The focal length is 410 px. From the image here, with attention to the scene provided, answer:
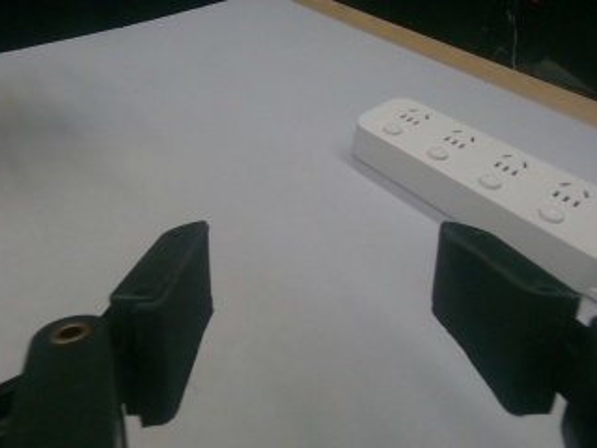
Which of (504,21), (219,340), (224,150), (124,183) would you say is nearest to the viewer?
(219,340)

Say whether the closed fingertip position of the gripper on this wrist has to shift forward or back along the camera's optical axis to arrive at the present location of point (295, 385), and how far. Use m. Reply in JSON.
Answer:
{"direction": "forward", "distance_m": 0.093}

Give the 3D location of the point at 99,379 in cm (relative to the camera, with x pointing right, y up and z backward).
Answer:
(-2.7, -2.1, -5.3)

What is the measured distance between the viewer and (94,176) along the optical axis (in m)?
0.315

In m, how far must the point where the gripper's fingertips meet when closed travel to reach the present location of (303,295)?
0.137

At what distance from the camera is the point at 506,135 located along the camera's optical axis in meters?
0.374

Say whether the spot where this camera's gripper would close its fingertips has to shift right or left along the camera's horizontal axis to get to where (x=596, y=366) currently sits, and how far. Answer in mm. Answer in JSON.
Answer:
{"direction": "right", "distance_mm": 42}

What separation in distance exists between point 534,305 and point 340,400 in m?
0.150

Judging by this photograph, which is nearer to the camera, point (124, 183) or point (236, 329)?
point (236, 329)

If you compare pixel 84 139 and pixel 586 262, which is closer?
pixel 586 262

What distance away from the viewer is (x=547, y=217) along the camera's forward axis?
0.253 meters

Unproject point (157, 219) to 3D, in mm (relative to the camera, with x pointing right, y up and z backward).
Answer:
(-100, 3, -284)

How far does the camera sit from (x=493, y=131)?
379 millimetres

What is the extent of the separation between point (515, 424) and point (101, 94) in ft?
1.433

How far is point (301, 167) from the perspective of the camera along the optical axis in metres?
0.334

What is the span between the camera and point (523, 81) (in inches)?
19.40

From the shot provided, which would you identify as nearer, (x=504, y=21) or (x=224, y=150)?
(x=224, y=150)

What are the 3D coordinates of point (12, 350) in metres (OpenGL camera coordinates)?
(-0.154, -0.068, -0.209)

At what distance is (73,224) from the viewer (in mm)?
277

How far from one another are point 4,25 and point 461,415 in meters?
0.639

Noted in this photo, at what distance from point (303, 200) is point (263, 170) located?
4.7 centimetres

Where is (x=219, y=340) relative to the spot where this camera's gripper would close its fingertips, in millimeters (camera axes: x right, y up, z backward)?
(-47, -58, -108)

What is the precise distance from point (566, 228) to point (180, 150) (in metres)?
0.286

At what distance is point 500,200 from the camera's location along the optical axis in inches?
10.46

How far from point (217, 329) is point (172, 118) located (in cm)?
23.4

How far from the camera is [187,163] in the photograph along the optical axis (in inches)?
13.05

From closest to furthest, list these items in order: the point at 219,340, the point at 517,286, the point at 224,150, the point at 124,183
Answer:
the point at 517,286
the point at 219,340
the point at 124,183
the point at 224,150
